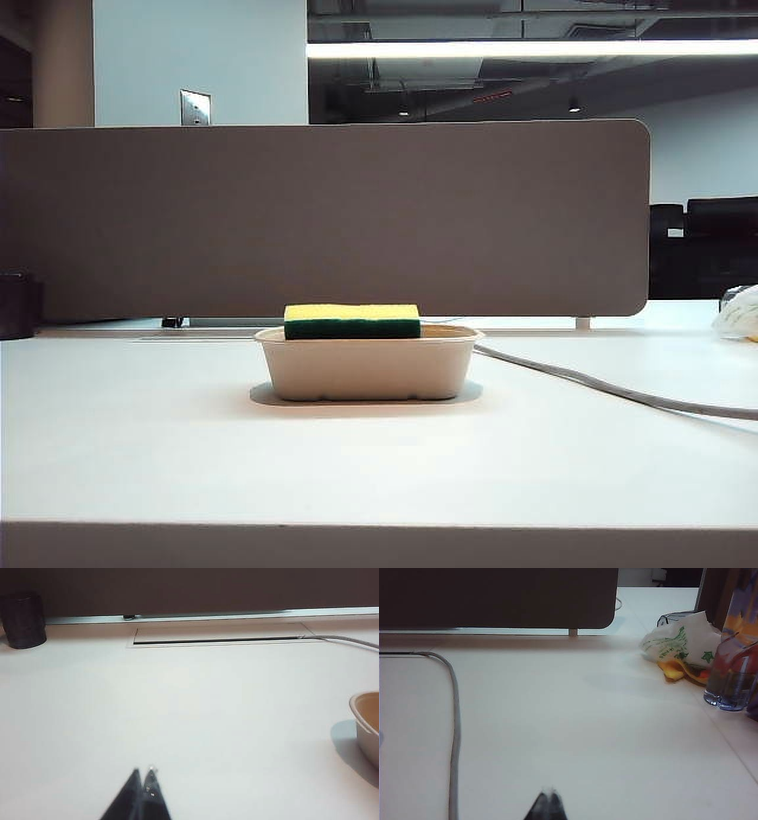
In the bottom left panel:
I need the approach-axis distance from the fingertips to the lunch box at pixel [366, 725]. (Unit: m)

0.157

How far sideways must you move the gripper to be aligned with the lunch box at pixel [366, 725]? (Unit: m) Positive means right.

0.189

